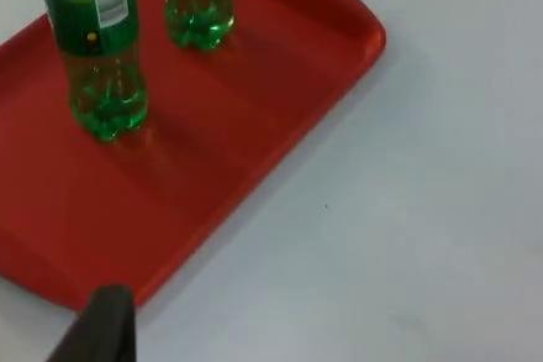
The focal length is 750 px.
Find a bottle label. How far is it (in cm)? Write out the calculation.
Location: (93, 20)
Endpoints: (50, 16), (135, 7)
Apparent size = √((135 - 50)² + (16 - 7)²) = 85 px
Real size ≈ 5.7 cm
Distance from the camera = focal length × real size / apparent size = 750 × 5.7 / 85 = 50.3 cm
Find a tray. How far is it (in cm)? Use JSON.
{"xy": [68, 213], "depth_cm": 54.6}
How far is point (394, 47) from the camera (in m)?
0.637
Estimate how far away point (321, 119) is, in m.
0.580
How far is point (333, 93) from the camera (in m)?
0.593
